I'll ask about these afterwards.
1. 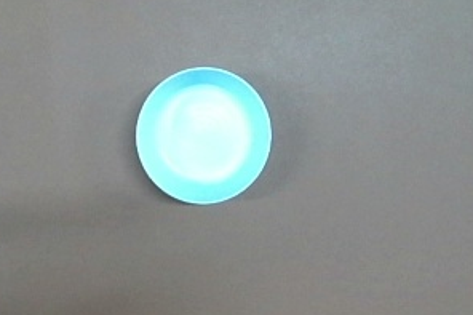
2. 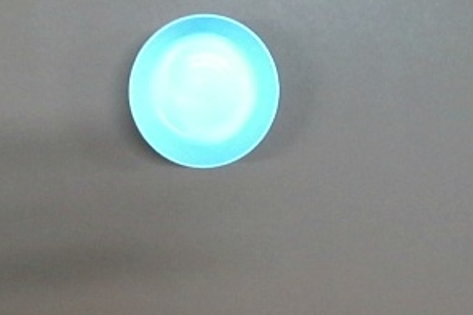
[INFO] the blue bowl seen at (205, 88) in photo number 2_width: 12.5 cm.
